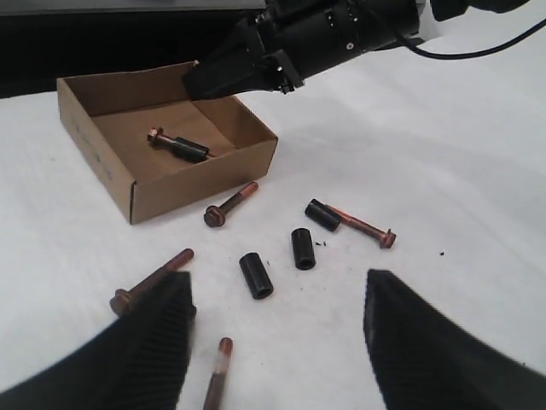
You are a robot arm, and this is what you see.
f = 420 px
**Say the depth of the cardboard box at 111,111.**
Roughly 44.6 cm.

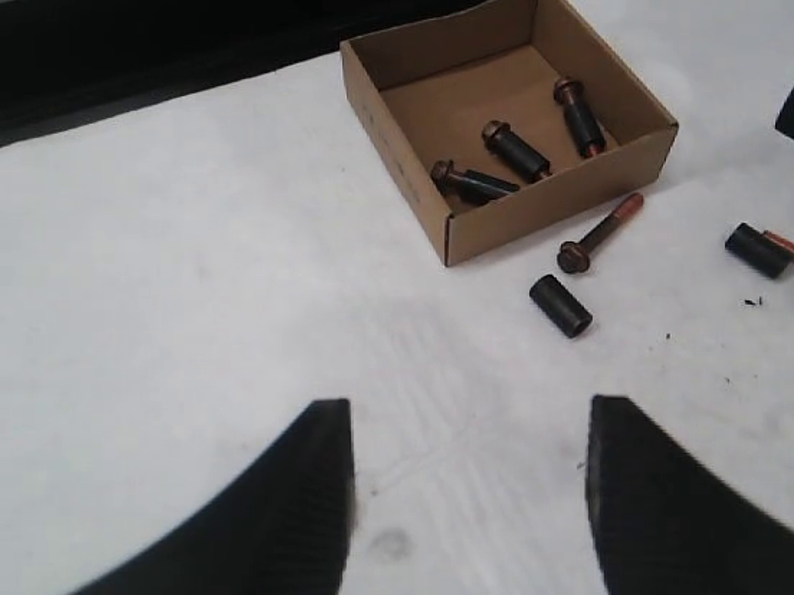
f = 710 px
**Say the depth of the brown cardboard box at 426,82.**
Roughly 48.7 cm.

